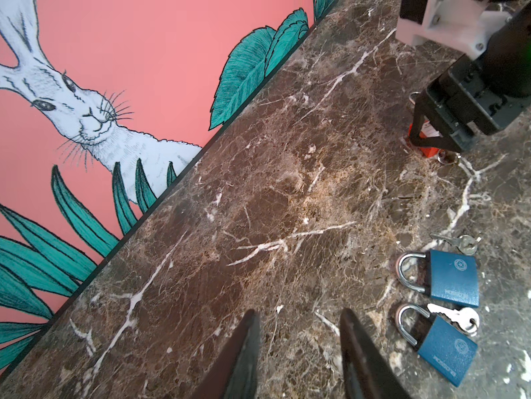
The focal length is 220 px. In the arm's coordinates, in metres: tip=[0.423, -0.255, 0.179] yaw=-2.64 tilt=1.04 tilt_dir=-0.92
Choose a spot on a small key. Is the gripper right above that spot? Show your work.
Small key: pixel (462, 243)
Going straight down, the gripper lands at: (334, 333)
Error right in the picture ≈ 0.143 m
Error up in the picture ≈ 0.073 m
Picture right, in the arm's axes = (cos(yaw), sin(yaw)) = (cos(-2.64), sin(-2.64)) = (-0.877, -0.481)
Picture up, in the arm's axes = (-sin(yaw), cos(yaw)) = (0.481, -0.877)
Move = error right × picture right + error up × picture up = 0.143 × (-0.877, -0.481) + 0.073 × (0.481, -0.877) = (-0.090, -0.133) m
Goal = tip + move = (0.423, -0.255) + (-0.090, -0.133) = (0.333, -0.388) m
Length of the move = √((-0.090)² + (-0.133)²) = 0.161 m
Lined up (within 0.02 m)? 0.161 ≥ 0.02, so no
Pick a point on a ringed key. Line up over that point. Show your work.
Ringed key: pixel (457, 318)
Going straight down, the gripper lands at: (334, 333)
Error right in the picture ≈ 0.116 m
Error up in the picture ≈ 0.009 m
Picture right, in the arm's axes = (cos(yaw), sin(yaw)) = (cos(-2.64), sin(-2.64)) = (-0.877, -0.481)
Picture up, in the arm's axes = (-sin(yaw), cos(yaw)) = (0.481, -0.877)
Move = error right × picture right + error up × picture up = 0.116 × (-0.877, -0.481) + 0.009 × (0.481, -0.877) = (-0.097, -0.064) m
Goal = tip + move = (0.423, -0.255) + (-0.097, -0.064) = (0.326, -0.319) m
Length of the move = √((-0.097)² + (-0.064)²) = 0.116 m
Lined up already (within 0.02 m)? 0.116 ≥ 0.02, so no
